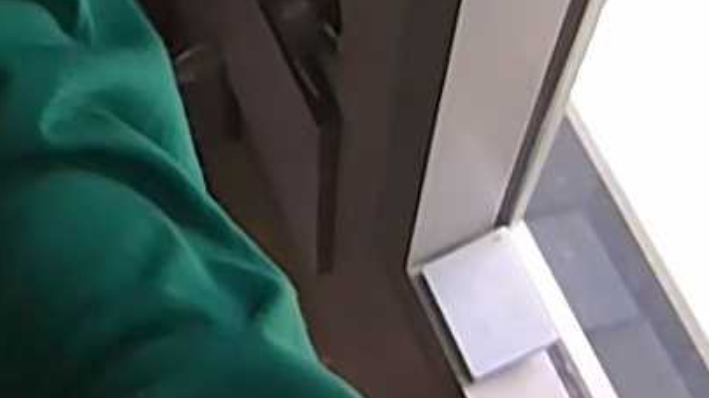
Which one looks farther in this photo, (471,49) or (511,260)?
(511,260)

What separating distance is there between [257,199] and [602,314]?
697mm

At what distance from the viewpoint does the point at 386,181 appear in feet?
3.423

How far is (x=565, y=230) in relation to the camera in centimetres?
110.7

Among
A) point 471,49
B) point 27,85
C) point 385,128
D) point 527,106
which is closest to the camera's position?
point 27,85

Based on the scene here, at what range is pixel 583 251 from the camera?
1103 millimetres

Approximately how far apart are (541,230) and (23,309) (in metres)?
0.924

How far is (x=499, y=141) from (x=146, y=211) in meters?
0.679

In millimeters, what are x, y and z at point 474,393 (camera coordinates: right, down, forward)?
(107, 174, 1008)

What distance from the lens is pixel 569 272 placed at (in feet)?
3.658

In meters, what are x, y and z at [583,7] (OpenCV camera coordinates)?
(0.159, -0.133, 0.789)

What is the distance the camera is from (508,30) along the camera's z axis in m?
0.781

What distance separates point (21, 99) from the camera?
24.3 centimetres

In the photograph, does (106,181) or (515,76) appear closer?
(106,181)

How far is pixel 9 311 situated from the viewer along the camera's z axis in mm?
239

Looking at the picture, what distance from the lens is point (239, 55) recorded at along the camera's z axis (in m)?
1.507

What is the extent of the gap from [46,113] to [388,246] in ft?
2.753

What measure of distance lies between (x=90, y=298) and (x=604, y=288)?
0.901m

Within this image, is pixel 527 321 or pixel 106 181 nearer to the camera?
pixel 106 181

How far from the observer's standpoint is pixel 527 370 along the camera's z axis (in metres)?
1.012

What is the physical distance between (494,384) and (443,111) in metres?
0.292

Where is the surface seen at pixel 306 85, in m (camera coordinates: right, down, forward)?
(-0.045, -0.107, 1.078)

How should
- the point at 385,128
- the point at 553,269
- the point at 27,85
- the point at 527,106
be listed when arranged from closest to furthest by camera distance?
the point at 27,85
the point at 527,106
the point at 385,128
the point at 553,269
